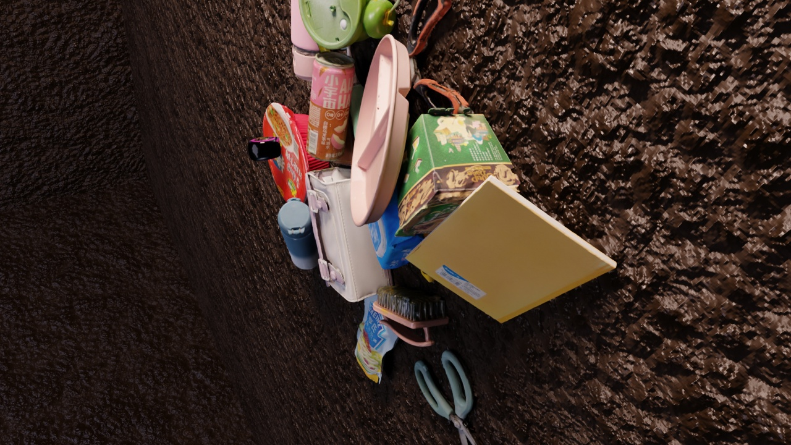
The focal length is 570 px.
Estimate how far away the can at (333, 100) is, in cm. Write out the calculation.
Edge pixels: (335, 52), (324, 161)
True span across the line of sight ≈ 15.6 cm
Apparent span = sqrt((335 - 324)^2 + (161 - 52)^2) = 110 px
Depth = focal length * true span / apparent span = 570 * 15.6 / 110 = 80.8 cm
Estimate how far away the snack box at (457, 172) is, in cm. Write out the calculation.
Edge pixels: (402, 182), (520, 182)
True span across the line of sight ≈ 13.0 cm
Apparent span = 520 - 402 = 118 px
Depth = focal length * true span / apparent span = 570 * 13.0 / 118 = 62.8 cm
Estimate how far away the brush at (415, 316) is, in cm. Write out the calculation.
Edge pixels: (373, 309), (445, 309)
True span across the line of sight ≈ 10.8 cm
Apparent span = 445 - 373 = 72 px
Depth = focal length * true span / apparent span = 570 * 10.8 / 72 = 85.5 cm
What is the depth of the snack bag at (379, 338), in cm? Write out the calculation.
Edge pixels: (377, 295), (361, 368)
True span across the line of sight ≈ 13.0 cm
Apparent span = sqrt((377 - 361)^2 + (368 - 295)^2) = 75 px
Depth = focal length * true span / apparent span = 570 * 13.0 / 75 = 98.8 cm
